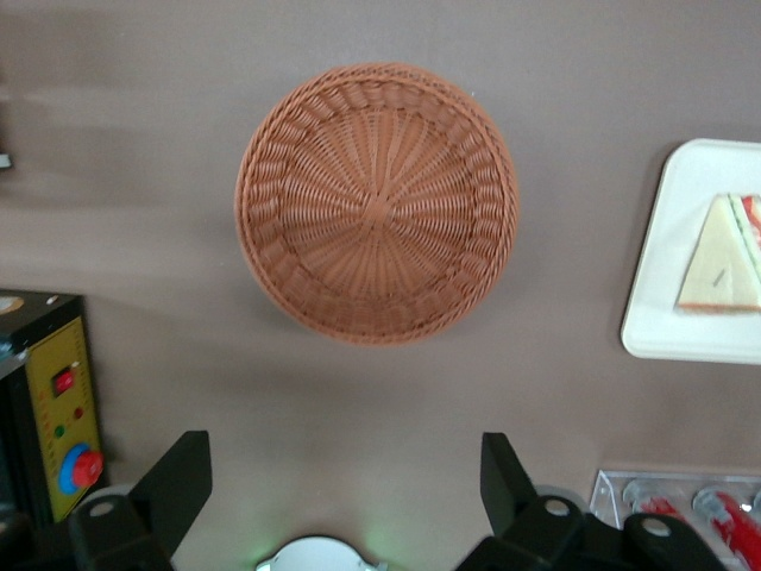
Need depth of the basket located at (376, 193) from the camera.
515mm

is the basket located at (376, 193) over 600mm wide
no

